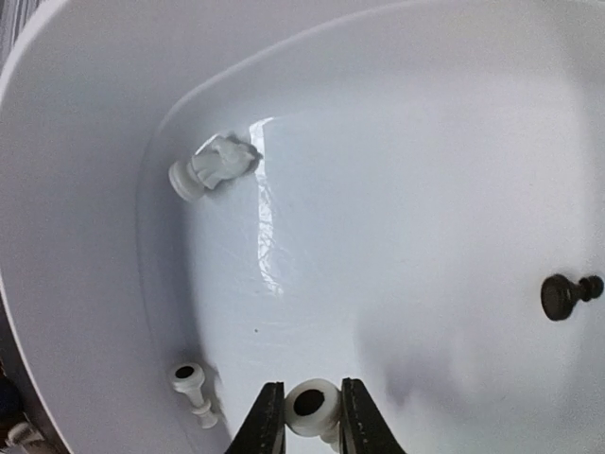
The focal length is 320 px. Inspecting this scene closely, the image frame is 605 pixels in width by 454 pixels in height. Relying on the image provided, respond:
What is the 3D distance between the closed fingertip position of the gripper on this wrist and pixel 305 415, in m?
0.011

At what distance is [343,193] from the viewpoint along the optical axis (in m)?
0.107

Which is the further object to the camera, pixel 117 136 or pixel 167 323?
pixel 167 323

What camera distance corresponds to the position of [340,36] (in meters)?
0.077

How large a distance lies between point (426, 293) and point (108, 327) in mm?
132

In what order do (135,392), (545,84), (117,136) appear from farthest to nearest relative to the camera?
(135,392) → (117,136) → (545,84)

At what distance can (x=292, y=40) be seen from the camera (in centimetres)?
8.0

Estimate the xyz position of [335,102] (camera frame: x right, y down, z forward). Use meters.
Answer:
(0.009, -0.040, 0.101)

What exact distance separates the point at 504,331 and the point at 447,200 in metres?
0.052

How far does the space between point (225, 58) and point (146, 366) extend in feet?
0.460

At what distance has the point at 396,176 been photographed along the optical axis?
0.100 meters

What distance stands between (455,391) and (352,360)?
0.044 meters

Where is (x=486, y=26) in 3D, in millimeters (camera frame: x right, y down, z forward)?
(47, -52, 64)

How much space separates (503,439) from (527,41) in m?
0.152

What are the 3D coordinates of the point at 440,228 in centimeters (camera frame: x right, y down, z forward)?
(4.3, 0.1, 9.8)

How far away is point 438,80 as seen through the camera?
0.087 meters

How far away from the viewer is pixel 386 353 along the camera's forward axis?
11.3 cm

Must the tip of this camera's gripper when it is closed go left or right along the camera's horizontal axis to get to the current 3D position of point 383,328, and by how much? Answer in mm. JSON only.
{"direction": "right", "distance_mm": 26}

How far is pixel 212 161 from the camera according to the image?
0.114 m

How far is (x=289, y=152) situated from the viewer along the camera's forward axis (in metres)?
0.111

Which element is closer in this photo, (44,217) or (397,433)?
(44,217)

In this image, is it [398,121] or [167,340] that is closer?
[398,121]

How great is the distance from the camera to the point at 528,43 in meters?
0.064

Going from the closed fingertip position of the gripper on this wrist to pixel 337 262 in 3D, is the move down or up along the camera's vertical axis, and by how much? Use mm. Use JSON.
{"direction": "up", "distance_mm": 41}

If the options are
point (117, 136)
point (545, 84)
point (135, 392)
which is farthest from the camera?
point (135, 392)

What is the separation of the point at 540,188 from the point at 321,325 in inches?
3.65

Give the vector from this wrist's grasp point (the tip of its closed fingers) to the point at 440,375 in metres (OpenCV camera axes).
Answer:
(0.050, 0.003, 0.014)
